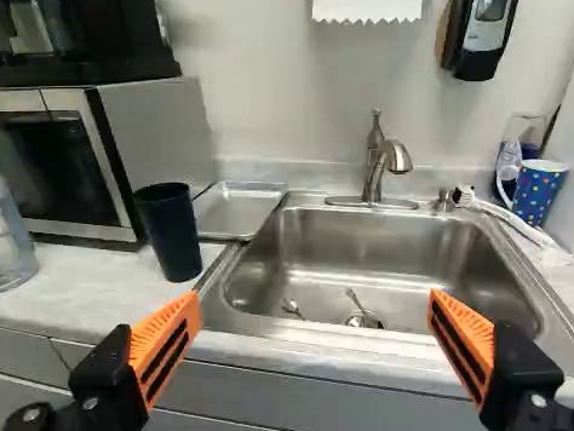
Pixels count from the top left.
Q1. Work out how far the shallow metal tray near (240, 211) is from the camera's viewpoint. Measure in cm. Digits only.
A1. 79.5

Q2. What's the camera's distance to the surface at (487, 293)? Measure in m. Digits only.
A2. 0.591

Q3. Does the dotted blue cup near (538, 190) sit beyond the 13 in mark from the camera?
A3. Yes

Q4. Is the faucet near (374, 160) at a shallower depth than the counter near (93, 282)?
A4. No

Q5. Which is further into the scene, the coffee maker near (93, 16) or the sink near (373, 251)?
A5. sink

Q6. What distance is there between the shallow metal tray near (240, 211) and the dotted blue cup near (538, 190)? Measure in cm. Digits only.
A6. 71.9

